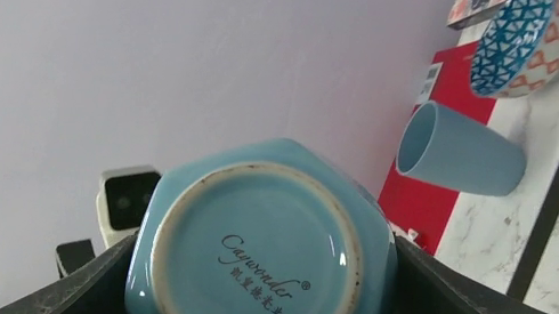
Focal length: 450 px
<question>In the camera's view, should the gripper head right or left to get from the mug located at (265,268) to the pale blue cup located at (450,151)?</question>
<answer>right</answer>
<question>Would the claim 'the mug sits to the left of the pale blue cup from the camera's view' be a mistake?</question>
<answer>no</answer>
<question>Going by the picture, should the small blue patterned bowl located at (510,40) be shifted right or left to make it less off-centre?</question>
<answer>left</answer>
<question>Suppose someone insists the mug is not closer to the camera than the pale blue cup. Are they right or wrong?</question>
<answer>wrong</answer>
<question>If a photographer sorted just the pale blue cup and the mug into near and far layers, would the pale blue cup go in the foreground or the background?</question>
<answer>the background</answer>
